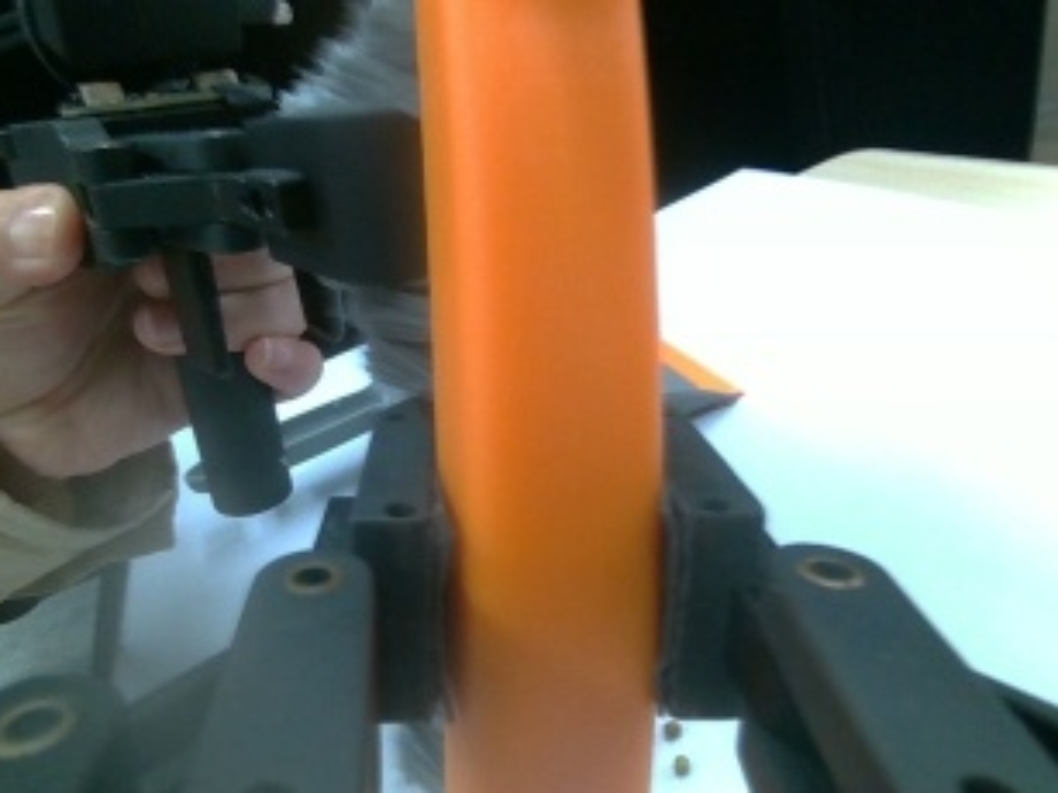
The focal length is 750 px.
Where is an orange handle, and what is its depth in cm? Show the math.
Position in the image: (535, 139)
Edges: (440, 416), (657, 408)
Apparent span = √((657 − 440)² + (416 − 408)²) = 217 px
Real span ≈ 2.3 cm
Depth = focal length × real span / apparent span = 750 × 2.3 / 217 = 7.9 cm
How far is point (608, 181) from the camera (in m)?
0.07
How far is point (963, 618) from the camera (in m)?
0.21
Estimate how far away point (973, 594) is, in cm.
21.5
